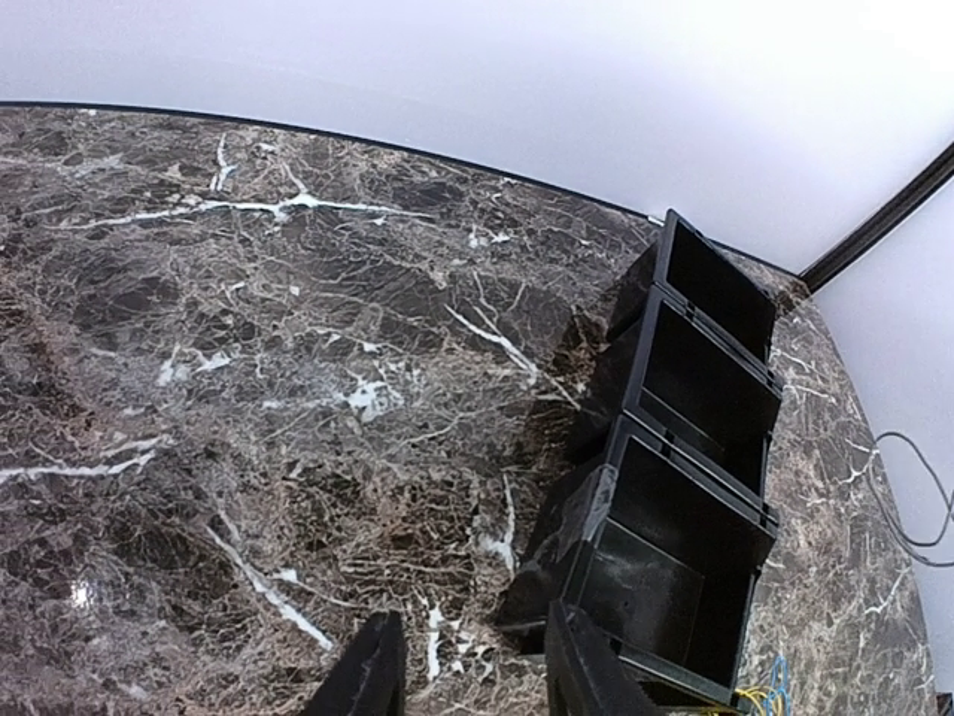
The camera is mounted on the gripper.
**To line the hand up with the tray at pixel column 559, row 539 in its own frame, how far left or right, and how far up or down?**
Shift 43mm right and 90mm down.

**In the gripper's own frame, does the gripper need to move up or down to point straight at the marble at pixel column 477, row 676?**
Shift down.

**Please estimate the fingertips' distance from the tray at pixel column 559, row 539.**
155mm from the fingertips.

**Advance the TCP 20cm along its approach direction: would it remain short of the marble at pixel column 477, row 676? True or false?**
false

